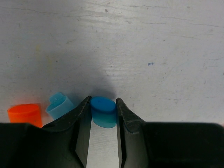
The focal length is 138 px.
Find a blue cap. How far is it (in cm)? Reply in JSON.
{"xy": [103, 111], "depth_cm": 11.3}
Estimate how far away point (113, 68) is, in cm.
14.1
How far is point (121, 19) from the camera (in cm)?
12.2
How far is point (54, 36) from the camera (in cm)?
11.4
